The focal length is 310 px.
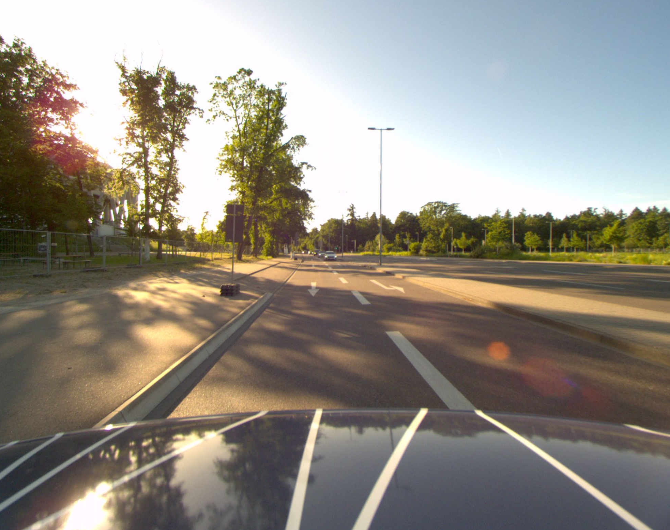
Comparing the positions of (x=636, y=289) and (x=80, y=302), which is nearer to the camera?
(x=80, y=302)

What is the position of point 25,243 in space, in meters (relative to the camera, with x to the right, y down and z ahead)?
(-24.33, -1.69, 23.03)

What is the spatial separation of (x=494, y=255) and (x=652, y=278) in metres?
29.1

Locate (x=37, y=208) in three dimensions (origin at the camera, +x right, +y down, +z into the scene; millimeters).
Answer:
(-23305, -4418, 22922)

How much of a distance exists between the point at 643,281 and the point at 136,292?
2062 centimetres

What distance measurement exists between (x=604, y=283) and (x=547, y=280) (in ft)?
6.53

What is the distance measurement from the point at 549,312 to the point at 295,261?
35440mm

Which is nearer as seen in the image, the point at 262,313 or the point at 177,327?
the point at 177,327

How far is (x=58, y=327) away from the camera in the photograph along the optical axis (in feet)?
19.3

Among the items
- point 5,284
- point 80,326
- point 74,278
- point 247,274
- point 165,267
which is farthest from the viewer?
point 165,267

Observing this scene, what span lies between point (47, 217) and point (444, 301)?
33226 mm

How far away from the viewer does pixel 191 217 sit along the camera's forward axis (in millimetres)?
29292

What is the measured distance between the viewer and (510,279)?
15673 mm

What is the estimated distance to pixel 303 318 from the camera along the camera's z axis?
25.9ft

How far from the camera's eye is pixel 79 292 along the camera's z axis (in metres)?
10.2

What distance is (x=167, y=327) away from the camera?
610 centimetres

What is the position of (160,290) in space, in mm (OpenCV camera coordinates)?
(-6641, 939, 11430)

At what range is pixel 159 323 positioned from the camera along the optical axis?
21.2 feet

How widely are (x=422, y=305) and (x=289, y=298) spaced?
15.1ft

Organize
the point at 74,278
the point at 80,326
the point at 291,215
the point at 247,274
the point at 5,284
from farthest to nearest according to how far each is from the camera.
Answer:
the point at 291,215 > the point at 247,274 > the point at 74,278 > the point at 5,284 > the point at 80,326

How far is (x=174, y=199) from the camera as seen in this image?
31895mm

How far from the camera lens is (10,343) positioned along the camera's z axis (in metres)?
4.83

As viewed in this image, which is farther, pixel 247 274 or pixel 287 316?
pixel 247 274
